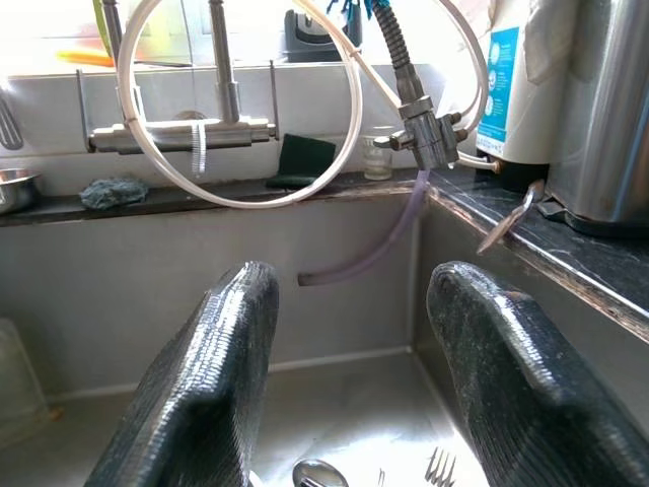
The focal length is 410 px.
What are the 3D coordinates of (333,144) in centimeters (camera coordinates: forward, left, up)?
(46.8, -0.6, 11.5)

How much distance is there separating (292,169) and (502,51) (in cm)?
25.1

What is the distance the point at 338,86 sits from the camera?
459 mm

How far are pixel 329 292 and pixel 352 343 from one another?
0.085m

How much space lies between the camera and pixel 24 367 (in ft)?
1.383

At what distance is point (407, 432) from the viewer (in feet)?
1.387

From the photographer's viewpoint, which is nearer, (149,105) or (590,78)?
(590,78)

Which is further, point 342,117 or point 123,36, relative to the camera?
point 342,117

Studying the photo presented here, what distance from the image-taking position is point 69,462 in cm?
40.8

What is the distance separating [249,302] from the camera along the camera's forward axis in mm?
75

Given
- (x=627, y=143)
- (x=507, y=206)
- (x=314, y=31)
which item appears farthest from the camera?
(x=314, y=31)

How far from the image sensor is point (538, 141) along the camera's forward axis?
363mm

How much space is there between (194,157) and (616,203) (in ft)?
1.156

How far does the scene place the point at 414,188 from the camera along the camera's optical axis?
449 millimetres

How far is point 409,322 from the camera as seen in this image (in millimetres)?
524

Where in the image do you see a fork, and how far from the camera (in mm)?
(438,466), 380 mm

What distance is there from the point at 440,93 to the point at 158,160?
32.2 centimetres

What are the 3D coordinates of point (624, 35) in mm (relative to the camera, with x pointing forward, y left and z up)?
(255, -190, 134)
